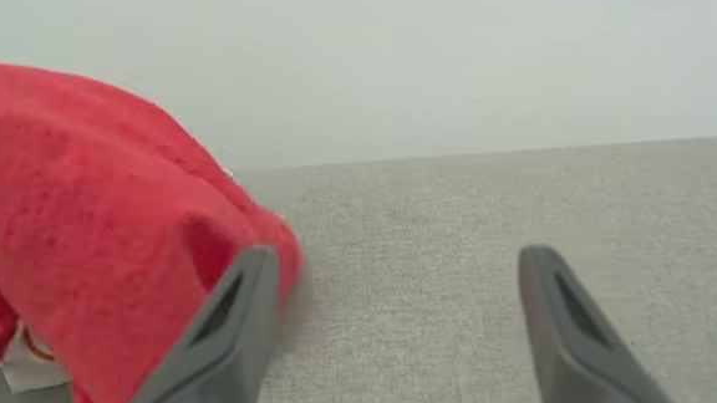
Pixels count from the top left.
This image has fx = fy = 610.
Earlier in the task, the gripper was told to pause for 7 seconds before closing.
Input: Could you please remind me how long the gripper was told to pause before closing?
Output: The gripper was told to pause for 7 seconds.
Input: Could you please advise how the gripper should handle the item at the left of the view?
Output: Please pinch a raised fold gently between the fingers and lift slowly, so that it doesn't slip or snag.
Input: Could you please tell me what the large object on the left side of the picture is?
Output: It is a piece of soft red fabric, bunched up and folded over.
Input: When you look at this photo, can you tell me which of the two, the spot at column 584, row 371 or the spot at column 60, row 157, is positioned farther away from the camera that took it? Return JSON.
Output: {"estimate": "spot at column 60, row 157"}
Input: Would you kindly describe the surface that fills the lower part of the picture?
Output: It is a plain grey surface with a fine, speckled texture.
